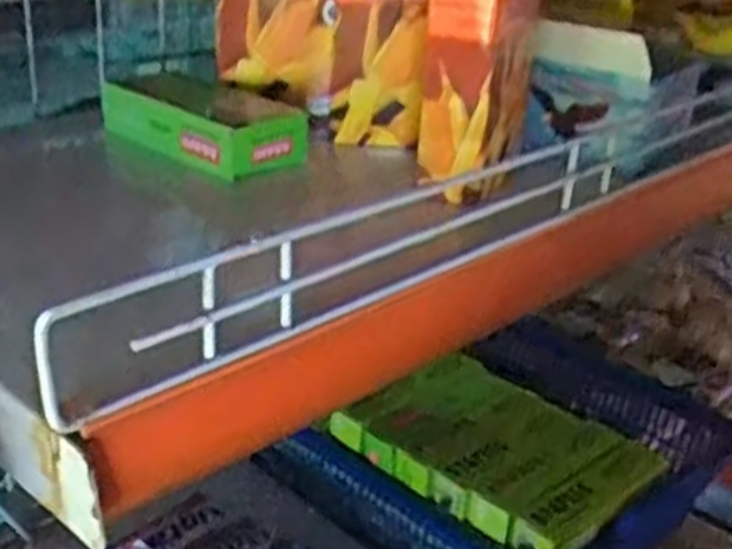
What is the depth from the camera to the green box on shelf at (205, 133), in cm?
57.1
